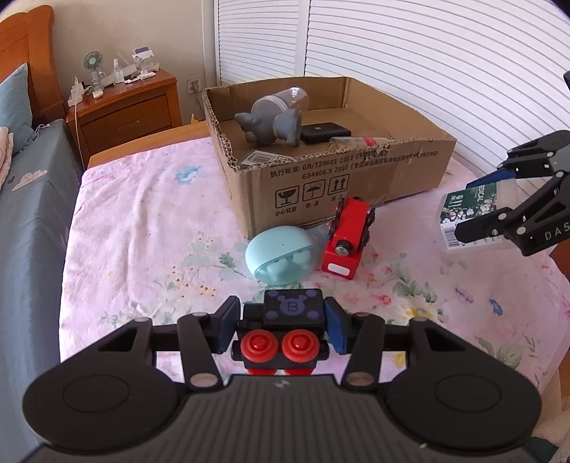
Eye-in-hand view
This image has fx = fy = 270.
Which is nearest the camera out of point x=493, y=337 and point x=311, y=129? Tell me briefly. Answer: Of point x=493, y=337 and point x=311, y=129, the lower depth value goes to point x=493, y=337.
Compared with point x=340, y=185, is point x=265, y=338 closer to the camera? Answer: Yes.
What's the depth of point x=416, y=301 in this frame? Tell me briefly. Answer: From the viewpoint of this photo, point x=416, y=301 is 0.198 metres away.
